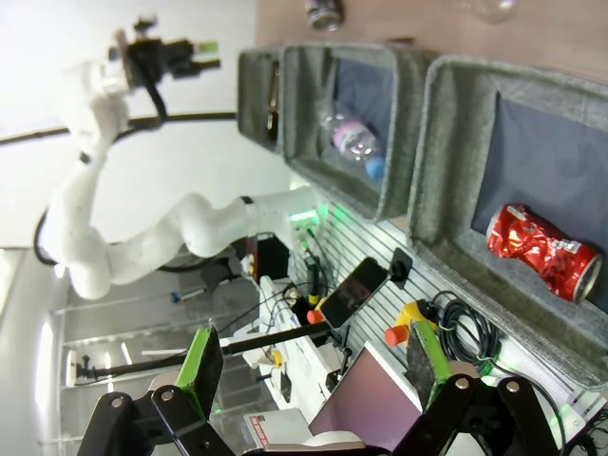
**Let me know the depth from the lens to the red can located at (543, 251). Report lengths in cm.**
Somewhere near 27.1 centimeters.

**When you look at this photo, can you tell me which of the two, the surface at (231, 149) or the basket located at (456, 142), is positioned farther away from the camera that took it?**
The surface at (231, 149).

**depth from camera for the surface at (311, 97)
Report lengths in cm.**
It's roughly 60.8 centimeters from the lens.

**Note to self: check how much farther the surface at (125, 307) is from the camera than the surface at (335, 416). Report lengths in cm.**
The gap is 269.8 centimeters.

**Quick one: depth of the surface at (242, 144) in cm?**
The depth is 153.4 centimeters.

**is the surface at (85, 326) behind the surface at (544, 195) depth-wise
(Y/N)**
Y

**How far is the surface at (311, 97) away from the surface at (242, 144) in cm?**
It's about 98.5 centimeters.

